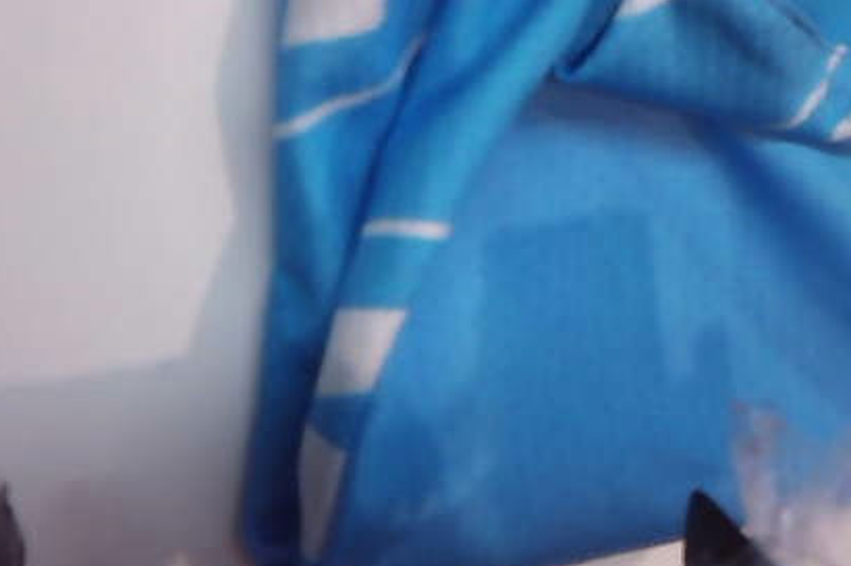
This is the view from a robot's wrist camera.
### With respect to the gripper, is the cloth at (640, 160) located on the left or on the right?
Hmm, right.

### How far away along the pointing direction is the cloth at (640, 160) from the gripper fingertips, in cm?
Roughly 7.3 centimetres.

